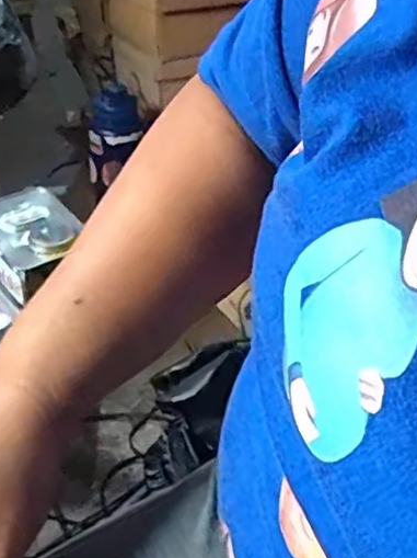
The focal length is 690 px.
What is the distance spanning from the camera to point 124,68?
1.126 m

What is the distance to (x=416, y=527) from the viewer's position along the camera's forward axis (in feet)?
0.478

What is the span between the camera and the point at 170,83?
1127 millimetres

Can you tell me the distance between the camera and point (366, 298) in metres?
0.165

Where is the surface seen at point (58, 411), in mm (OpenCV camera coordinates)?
(-61, 54, 295)

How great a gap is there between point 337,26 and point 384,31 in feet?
0.065

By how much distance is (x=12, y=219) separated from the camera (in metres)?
0.895

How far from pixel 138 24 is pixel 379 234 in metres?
0.985

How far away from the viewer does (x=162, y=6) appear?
40.57 inches

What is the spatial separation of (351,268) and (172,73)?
39.88 inches

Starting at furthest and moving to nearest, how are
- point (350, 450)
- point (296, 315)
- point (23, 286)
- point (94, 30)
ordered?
point (94, 30) → point (23, 286) → point (296, 315) → point (350, 450)

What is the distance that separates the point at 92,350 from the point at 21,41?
1519 millimetres

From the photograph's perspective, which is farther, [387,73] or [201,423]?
[201,423]

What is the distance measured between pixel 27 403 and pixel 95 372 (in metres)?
0.031

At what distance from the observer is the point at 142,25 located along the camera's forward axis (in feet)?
3.464

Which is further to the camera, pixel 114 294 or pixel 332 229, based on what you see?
pixel 114 294

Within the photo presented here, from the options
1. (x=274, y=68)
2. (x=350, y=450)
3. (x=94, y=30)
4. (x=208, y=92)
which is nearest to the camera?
(x=350, y=450)

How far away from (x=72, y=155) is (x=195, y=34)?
1.517 ft

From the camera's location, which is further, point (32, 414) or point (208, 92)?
point (208, 92)

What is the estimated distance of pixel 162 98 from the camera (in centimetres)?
113.9

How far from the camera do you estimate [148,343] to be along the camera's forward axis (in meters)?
0.330

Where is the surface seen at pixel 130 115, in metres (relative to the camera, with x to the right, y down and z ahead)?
(-0.122, -0.257, 1.078)

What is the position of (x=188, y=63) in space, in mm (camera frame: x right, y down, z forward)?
(-33, -355, 1114)
